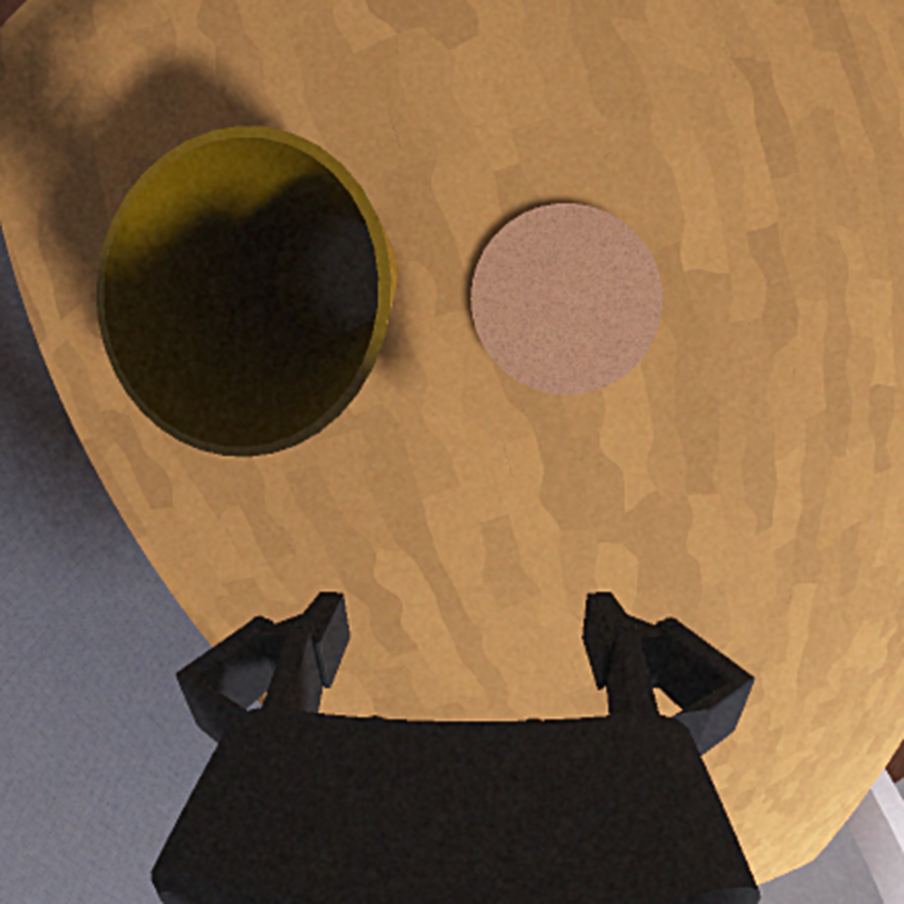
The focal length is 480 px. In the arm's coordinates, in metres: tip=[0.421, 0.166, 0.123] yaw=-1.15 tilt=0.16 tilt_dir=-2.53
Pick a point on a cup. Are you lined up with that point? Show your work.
Cup: pixel (245, 290)
Going straight down, the gripper lands at: (464, 490)
Error right in the image ≈ -0.090 m
Error up in the image ≈ 0.112 m
Image right, in the arm's axes = (cos(yaw), sin(yaw)) = (cos(-1.15), sin(-1.15)) = (0.408, -0.913)
Image up, in the arm's axes = (-sin(yaw), cos(yaw)) = (0.913, 0.408)
Move = error right × image right + error up × image up = -0.090 × (0.408, -0.913) + 0.112 × (0.913, 0.408) = (0.066, 0.128) m
New position = tip + move = (0.421, 0.166) + (0.066, 0.128) = (0.487, 0.294) m
Length of the move = √(0.066² + 0.128²) = 0.144 m
Lined up (within 0.02 m)? 0.144 ≥ 0.02, so no
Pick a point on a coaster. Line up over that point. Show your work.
Coaster: pixel (566, 298)
Going straight down, the gripper lands at: (464, 490)
Error right in the image ≈ 0.049 m
Error up in the image ≈ 0.100 m
Image right, in the arm's axes = (cos(yaw), sin(yaw)) = (cos(-1.15), sin(-1.15)) = (0.408, -0.913)
Image up, in the arm's axes = (-sin(yaw), cos(yaw)) = (0.913, 0.408)
Move = error right × image right + error up × image up = 0.049 × (0.408, -0.913) + 0.100 × (0.913, 0.408) = (0.111, -0.004) m
New position = tip + move = (0.421, 0.166) + (0.111, -0.004) = (0.532, 0.162) m
Length of the move = √(0.111² + (-0.004)²) = 0.111 m
Already lined up (within 0.02 m)? 0.111 ≥ 0.02, so no
